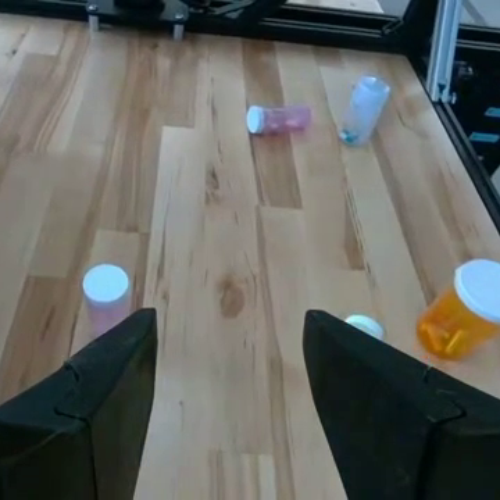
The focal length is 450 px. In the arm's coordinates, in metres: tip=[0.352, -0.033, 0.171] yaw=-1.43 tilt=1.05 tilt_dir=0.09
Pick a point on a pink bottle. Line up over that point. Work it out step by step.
Pink bottle: at (106, 292)
Going straight down, the gripper lands at: (187, 498)
Offset right in the picture ≈ -0.053 m
Offset up in the picture ≈ 0.092 m
Picture right, in the arm's axes = (cos(yaw), sin(yaw)) = (cos(-1.43), sin(-1.43)) = (0.140, -0.990)
Picture up, in the arm's axes = (-sin(yaw), cos(yaw)) = (0.990, 0.140)
Move = offset right × picture right + offset up × picture up = -0.053 × (0.140, -0.990) + 0.092 × (0.990, 0.140) = (0.084, 0.065) m
New position = tip + move = (0.352, -0.033) + (0.084, 0.065) = (0.436, 0.032) m
Length of the move = √(0.084² + 0.065²) = 0.106 m
Lined up before moving (within 0.02 m)? 0.106 ≥ 0.02, so no
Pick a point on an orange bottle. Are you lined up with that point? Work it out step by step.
Orange bottle: at (470, 310)
Going straight down, the gripper lands at: (187, 498)
Offset right in the picture ≈ 0.170 m
Offset up in the picture ≈ 0.096 m
Picture right, in the arm's axes = (cos(yaw), sin(yaw)) = (cos(-1.43), sin(-1.43)) = (0.140, -0.990)
Picture up, in the arm's axes = (-sin(yaw), cos(yaw)) = (0.990, 0.140)
Move = offset right × picture right + offset up × picture up = 0.170 × (0.140, -0.990) + 0.096 × (0.990, 0.140) = (0.119, -0.155) m
New position = tip + move = (0.352, -0.033) + (0.119, -0.155) = (0.471, -0.188) m
Length of the move = √(0.119² + (-0.155)²) = 0.195 m
Lined up (within 0.02 m)? 0.195 ≥ 0.02, so no
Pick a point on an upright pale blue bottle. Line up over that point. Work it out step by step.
Upright pale blue bottle: at (364, 107)
Going straight down, the gripper lands at: (187, 498)
Offset right in the picture ≈ 0.162 m
Offset up in the picture ≈ 0.332 m
Picture right, in the arm's axes = (cos(yaw), sin(yaw)) = (cos(-1.43), sin(-1.43)) = (0.140, -0.990)
Picture up, in the arm's axes = (-sin(yaw), cos(yaw)) = (0.990, 0.140)
Move = offset right × picture right + offset up × picture up = 0.162 × (0.140, -0.990) + 0.332 × (0.990, 0.140) = (0.351, -0.114) m
New position = tip + move = (0.352, -0.033) + (0.351, -0.114) = (0.703, -0.147) m
Length of the move = √(0.351² + (-0.114)²) = 0.369 m
Lined up before moving (within 0.02 m)? 0.369 ≥ 0.02, so no
